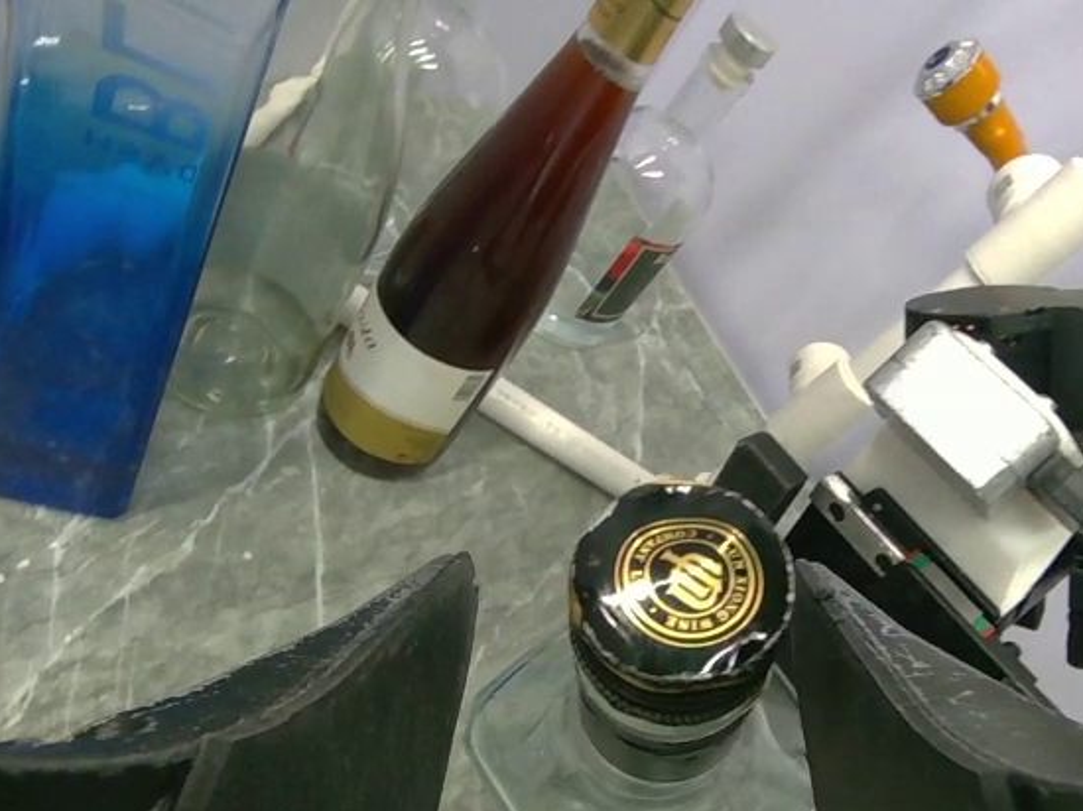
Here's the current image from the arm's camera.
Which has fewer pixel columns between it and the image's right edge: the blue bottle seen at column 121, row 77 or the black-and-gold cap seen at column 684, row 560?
the black-and-gold cap
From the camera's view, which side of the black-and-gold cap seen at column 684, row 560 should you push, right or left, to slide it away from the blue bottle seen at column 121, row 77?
left
